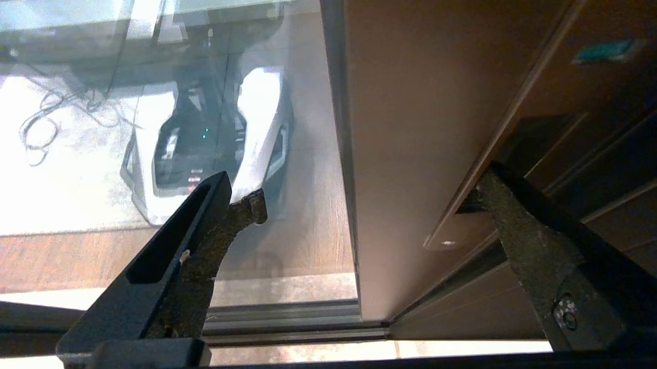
| the floor track at pixel x=288, y=328 camera depth | 1.082 m |
| camera depth of pixel x=355, y=325 | 1.046 m |
| pixel x=278, y=347 range from camera | 1.074 m |
| measured depth of pixel x=380, y=345 | 1.058 m |
